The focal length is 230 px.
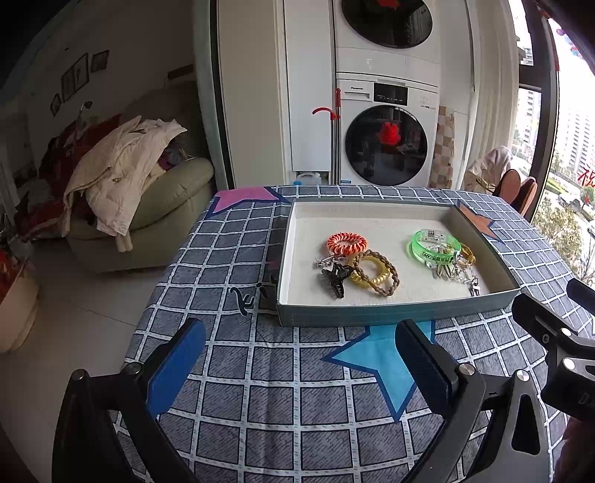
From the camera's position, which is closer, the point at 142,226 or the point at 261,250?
the point at 261,250

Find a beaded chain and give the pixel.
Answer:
[466, 277]

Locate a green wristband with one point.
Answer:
(433, 247)

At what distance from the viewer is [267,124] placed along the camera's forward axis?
0.880 m

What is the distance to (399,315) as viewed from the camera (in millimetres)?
198

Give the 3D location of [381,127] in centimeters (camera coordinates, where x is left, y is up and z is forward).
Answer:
(-44.3, 69.1, 106.0)

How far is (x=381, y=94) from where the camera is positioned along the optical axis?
948 millimetres

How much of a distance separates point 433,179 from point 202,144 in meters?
1.401

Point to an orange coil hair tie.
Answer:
(347, 242)

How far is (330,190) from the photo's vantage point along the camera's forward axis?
1.488 ft

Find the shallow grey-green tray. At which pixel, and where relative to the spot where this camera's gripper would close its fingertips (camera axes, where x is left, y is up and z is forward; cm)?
(372, 317), offset (-6.7, -2.3, 6.9)

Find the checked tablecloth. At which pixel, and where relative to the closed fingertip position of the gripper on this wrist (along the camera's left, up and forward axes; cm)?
(260,409), offset (3.2, -9.0, 2.2)

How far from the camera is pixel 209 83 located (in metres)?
0.760

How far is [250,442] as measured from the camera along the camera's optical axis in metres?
0.129

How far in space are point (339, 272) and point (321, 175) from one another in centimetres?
120.1

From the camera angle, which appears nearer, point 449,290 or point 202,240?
point 449,290

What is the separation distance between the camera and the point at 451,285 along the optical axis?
0.238 m

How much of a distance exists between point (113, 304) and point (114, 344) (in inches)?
10.39

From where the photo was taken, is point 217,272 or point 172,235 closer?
point 217,272

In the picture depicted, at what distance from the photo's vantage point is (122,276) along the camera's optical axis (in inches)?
41.24

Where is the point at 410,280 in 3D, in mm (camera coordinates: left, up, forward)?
(-131, -31, 250)

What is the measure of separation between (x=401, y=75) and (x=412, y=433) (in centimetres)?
138.6
